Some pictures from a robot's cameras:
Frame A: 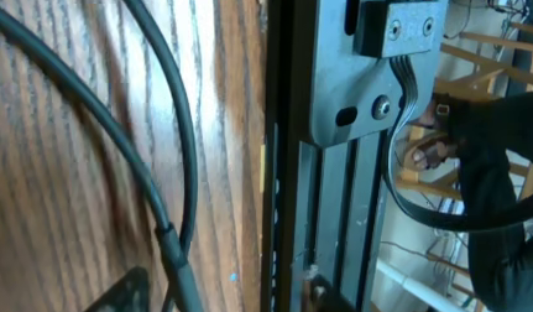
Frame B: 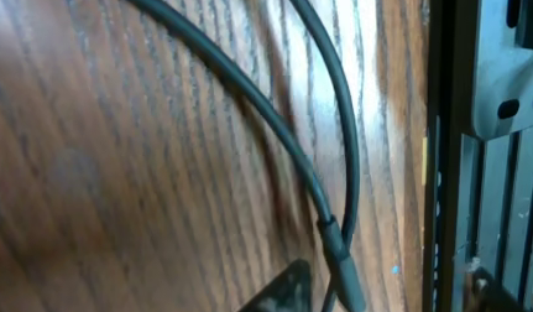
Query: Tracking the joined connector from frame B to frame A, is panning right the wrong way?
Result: yes
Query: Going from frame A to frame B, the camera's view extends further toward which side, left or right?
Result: left
